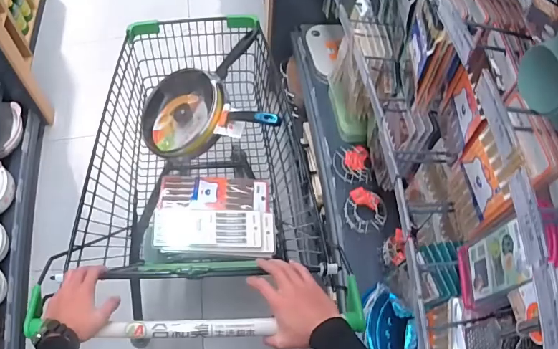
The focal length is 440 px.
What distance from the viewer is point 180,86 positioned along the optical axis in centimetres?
124.0

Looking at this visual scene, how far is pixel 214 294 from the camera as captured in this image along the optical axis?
1634 millimetres

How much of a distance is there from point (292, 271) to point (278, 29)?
126.6 centimetres

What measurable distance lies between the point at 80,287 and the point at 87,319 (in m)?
0.063

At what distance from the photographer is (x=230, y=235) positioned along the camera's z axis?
1.140m

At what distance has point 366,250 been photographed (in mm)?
1285

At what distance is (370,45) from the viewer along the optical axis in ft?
3.570

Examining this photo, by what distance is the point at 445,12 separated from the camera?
0.573 meters

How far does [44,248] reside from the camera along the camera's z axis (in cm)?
163.1

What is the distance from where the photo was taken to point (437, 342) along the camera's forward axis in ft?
2.723

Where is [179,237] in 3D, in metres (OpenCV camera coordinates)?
(-0.259, 0.164, 1.123)

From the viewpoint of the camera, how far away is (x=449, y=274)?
813mm

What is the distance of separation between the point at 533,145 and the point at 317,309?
38.3 centimetres

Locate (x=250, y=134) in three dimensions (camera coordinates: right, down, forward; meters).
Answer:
(-0.084, -0.123, 1.359)

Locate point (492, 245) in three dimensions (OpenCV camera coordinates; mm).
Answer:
(355, 98, 657)

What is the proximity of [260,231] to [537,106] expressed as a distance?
827 mm
